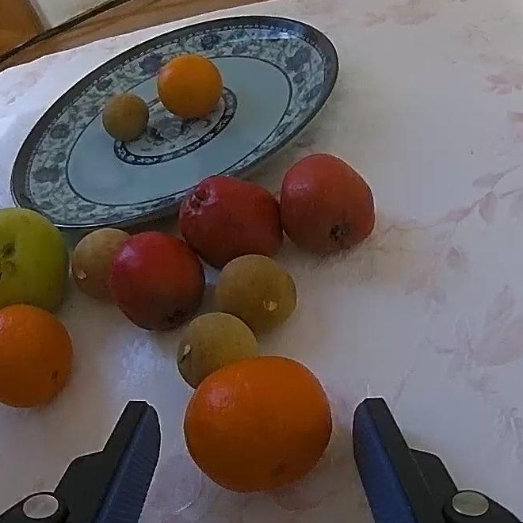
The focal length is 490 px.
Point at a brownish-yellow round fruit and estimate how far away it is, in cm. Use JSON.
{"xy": [255, 288], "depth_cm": 14.6}
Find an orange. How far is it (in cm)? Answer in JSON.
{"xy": [259, 418], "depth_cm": 10.7}
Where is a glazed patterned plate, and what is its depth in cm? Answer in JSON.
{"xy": [83, 177], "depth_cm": 23.5}
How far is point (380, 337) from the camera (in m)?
0.143
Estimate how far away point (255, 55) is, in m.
0.256
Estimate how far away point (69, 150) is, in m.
0.253
